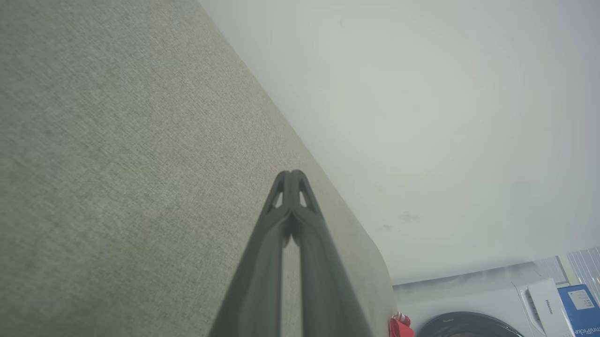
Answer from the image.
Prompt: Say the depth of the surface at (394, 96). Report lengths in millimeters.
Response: 584 mm.

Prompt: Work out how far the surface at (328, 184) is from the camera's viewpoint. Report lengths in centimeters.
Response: It's 49.7 cm away.

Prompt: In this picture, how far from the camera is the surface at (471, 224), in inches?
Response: I'd estimate 33.1 in.

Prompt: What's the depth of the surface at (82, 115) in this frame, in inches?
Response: Approximately 5.7 in.

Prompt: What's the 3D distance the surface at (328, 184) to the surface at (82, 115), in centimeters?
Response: About 41.6 cm apart.

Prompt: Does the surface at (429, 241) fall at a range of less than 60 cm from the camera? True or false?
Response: False

